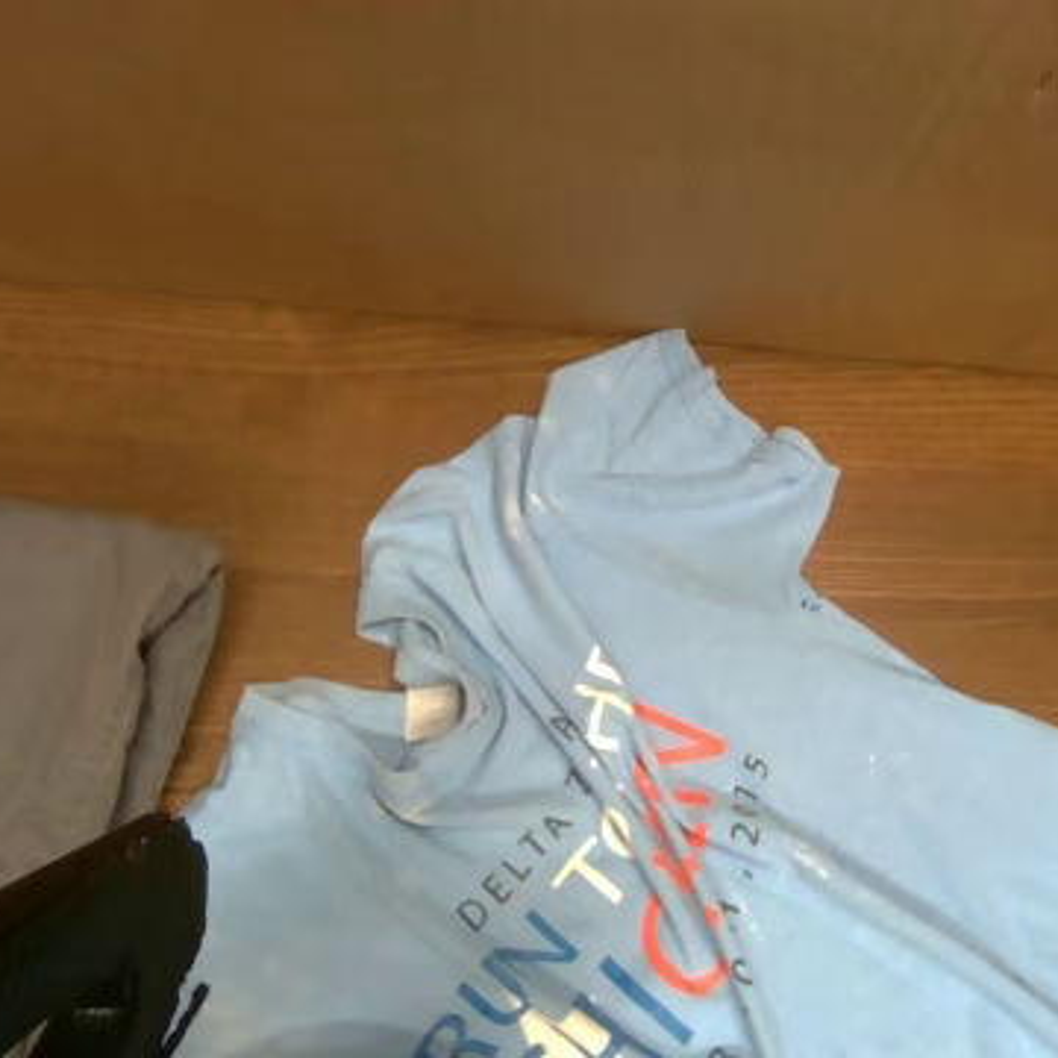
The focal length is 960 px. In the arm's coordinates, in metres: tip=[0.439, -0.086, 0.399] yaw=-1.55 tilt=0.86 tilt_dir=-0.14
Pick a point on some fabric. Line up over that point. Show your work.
Fabric: pixel (721, 847)
Going straight down, the gripper lands at: (499, 910)
Error right in the picture ~ 0.111 m
Error up in the picture ~ 0.033 m
Picture right, in the arm's axes = (cos(yaw), sin(yaw)) = (cos(-1.55), sin(-1.55)) = (0.021, -1.000)
Picture up, in the arm's axes = (-sin(yaw), cos(yaw)) = (1.000, 0.021)
Move = error right * picture right + error up * picture up = 0.111 * (0.021, -1.000) + 0.033 * (1.000, 0.021) = (0.035, -0.110) m
Target = tip + move = (0.439, -0.086) + (0.035, -0.110) = (0.474, -0.196) m
Length of the move = sqrt(0.035**2 + (-0.110)**2) = 0.115 m
Lined up already (within 0.02 m)? 0.115 >= 0.02, so no
